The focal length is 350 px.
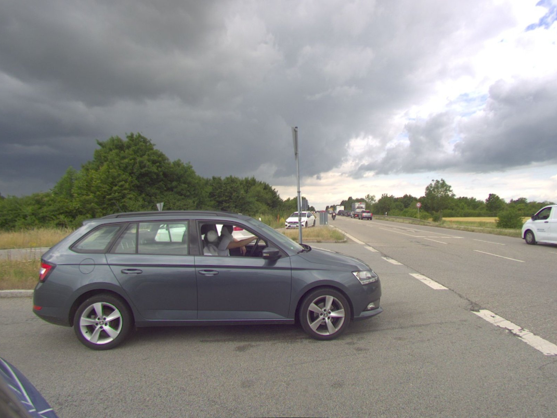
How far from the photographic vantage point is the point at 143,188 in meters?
35.1

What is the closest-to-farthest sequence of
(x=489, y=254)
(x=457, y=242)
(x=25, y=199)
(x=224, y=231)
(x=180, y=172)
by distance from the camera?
(x=224, y=231) → (x=489, y=254) → (x=457, y=242) → (x=25, y=199) → (x=180, y=172)

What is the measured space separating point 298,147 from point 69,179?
30.3 meters

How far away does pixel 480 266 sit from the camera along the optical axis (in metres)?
9.10

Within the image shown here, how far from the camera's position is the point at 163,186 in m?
36.7

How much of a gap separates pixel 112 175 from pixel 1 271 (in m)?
26.9

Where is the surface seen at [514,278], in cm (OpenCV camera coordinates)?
(520, 149, 745)

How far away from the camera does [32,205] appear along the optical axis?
97.5ft

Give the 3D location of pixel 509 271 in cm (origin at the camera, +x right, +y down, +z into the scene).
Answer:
(572, 151, 837)

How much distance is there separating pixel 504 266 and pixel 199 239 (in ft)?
28.8

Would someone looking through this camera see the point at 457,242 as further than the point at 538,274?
Yes

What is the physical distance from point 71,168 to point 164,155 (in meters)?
9.30

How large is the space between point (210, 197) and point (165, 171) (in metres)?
8.45

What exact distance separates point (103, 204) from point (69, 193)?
2.85 m

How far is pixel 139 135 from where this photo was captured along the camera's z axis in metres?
36.9

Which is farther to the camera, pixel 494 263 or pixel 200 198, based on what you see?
pixel 200 198

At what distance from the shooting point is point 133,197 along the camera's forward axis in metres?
33.0

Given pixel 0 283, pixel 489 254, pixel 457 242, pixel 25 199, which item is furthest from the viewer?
pixel 25 199

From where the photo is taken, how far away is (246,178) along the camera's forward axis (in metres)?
58.8

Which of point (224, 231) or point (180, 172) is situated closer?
point (224, 231)

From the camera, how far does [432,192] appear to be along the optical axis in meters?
51.6

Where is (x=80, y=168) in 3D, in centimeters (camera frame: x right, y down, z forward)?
(-2058, -412, 3704)

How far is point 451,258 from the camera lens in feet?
35.2
